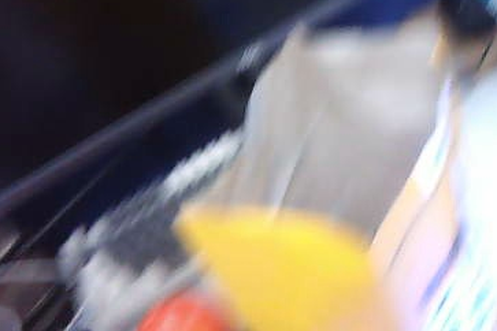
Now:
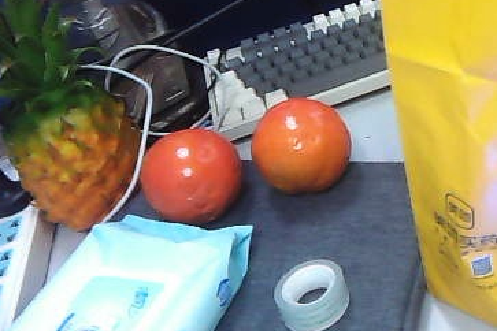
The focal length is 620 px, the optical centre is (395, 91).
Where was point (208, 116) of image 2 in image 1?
[78, 319]
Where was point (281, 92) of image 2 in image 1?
[147, 277]
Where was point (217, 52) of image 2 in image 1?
[76, 238]
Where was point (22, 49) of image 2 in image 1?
out of view
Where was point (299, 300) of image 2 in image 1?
out of view
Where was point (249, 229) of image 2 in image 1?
out of view
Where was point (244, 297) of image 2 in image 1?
out of view
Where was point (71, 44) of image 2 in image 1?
out of view
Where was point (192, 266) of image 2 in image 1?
out of view
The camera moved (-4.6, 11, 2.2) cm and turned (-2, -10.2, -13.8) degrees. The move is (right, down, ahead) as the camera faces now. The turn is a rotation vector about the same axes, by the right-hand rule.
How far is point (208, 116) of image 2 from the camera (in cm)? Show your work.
In image 1: (78, 319)
Lens distortion: small
Corrected for the turn = (78, 319) rotated by (2, 10.2, 13.8) degrees = (171, 216)
Parallax in y = 216 - 116 = 100 px
Pixels from centre = 216 - 91 = 125 px
Depth = (focal length · move down - pixels from centre · move ahead) / parallax = (620 · 11 - 125 · 2.2) / 100 = (6820 - 275) / 100 = 6545 / 100 = 65.5 cm
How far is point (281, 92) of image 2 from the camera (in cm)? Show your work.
In image 1: (147, 277)
Lens distortion: small
Corrected for the turn = (147, 277) rotated by (2, 10.2, 13.8) degrees = (237, 197)
Parallax in y = 197 - 92 = 105 px
Pixels from centre = 197 - 91 = 106 px
Depth = (focal length · move down - pixels from centre · move ahead) / parallax = (620 · 11 - 106 · 2.2) / 105 = (6820 - 233.2) / 105 = 6586.8 / 105 = 62.7 cm
